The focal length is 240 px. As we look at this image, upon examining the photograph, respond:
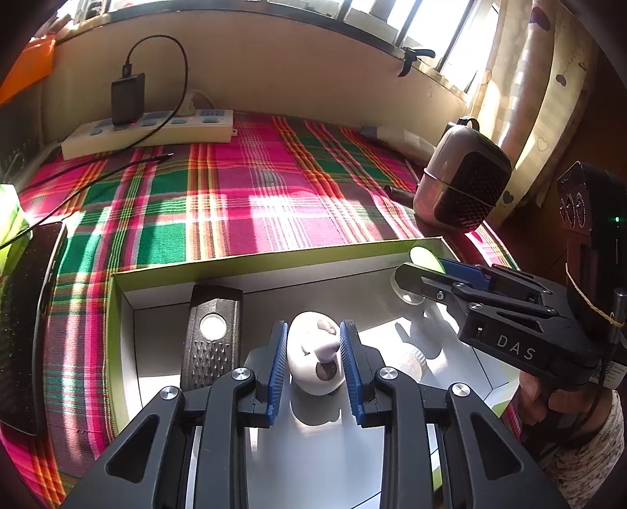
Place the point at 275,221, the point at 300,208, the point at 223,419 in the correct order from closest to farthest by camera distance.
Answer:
the point at 223,419
the point at 275,221
the point at 300,208

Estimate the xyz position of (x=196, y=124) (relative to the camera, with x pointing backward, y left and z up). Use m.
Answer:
(-0.232, 0.142, 0.173)

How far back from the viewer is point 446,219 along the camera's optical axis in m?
0.256

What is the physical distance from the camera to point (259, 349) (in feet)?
0.315

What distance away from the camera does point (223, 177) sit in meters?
0.211

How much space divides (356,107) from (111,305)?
20.07 inches

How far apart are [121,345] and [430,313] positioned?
0.209 meters

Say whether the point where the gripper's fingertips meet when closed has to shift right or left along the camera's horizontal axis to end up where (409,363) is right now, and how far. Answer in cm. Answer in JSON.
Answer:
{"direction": "right", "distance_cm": 5.2}

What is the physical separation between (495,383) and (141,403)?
0.853ft

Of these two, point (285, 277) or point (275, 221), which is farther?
point (275, 221)

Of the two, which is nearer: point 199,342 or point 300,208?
point 199,342

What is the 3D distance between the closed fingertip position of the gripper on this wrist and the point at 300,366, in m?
0.027

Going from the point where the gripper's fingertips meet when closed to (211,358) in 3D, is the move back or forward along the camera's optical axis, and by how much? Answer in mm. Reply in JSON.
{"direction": "back", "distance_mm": 37}

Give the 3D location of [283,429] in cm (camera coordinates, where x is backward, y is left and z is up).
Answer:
(-10.1, 1.5, -8.2)

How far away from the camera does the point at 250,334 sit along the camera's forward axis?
0.420 ft

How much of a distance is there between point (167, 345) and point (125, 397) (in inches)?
1.61

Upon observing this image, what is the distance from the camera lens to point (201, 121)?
23.9 centimetres

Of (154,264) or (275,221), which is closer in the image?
(154,264)

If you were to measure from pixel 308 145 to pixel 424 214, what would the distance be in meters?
0.191

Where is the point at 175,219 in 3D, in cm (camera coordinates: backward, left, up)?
(-16.3, 10.6, 3.6)

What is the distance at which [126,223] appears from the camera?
14.7 cm

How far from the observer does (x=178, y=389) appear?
0.066 metres

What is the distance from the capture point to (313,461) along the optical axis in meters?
0.093

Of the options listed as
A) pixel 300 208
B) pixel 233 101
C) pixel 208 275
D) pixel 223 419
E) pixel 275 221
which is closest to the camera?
pixel 223 419

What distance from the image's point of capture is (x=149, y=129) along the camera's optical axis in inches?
8.15

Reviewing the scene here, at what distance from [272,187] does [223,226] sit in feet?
0.242

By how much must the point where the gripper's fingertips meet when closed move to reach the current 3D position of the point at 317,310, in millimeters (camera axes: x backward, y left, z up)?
(-21, -3, 7)
